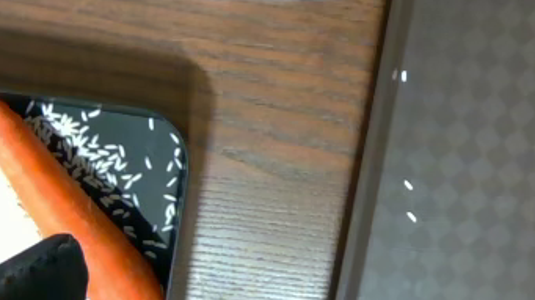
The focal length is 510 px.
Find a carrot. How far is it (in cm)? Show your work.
Pixel: (123, 291)
Opposite edges: (38, 229), (83, 192)
Span in the image = sqrt((83 - 38)**2 + (229 - 192)**2) = 58 px
Real span ~ 2.7 cm
Distance = focal length * real span / span in the image = 510 * 2.7 / 58 = 23.7 cm
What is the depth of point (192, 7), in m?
0.272
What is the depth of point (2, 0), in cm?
26.2
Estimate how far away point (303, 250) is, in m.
0.281
